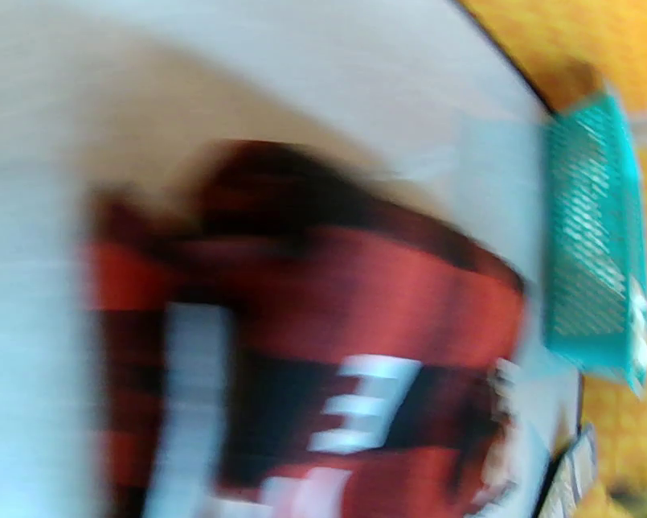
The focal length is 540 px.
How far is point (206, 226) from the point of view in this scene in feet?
0.534

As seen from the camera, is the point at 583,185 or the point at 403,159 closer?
the point at 403,159

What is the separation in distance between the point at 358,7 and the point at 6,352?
271 mm

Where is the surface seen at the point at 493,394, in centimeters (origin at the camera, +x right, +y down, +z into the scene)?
(8.4, 6.5, 24.7)

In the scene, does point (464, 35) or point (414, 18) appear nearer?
point (414, 18)

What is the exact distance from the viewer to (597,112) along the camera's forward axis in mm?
543

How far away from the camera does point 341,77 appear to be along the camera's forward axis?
0.913ft

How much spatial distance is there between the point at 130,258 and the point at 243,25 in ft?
0.405

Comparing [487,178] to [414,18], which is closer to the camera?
[414,18]

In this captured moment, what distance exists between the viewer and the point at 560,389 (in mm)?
603

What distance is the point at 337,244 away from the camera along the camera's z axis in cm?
14.6

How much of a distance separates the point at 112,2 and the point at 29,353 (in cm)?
12.6

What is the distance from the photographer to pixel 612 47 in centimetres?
51.8

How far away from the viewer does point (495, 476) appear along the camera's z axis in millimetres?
260

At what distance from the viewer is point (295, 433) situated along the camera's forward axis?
0.500 feet

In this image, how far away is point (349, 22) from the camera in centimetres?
29.1

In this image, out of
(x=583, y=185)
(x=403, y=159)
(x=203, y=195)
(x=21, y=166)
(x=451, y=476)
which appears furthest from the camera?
(x=583, y=185)

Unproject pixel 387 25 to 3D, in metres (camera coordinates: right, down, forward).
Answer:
(0.045, -0.152, 0.327)

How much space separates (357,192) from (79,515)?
13.4 centimetres

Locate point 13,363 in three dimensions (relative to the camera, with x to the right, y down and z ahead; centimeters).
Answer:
(-8.9, 3.0, 13.6)

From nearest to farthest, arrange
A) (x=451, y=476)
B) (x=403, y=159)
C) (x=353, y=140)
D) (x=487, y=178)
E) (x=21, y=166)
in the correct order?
(x=21, y=166) < (x=451, y=476) < (x=353, y=140) < (x=403, y=159) < (x=487, y=178)

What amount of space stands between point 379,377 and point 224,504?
2.53 inches

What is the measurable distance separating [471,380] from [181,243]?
137mm
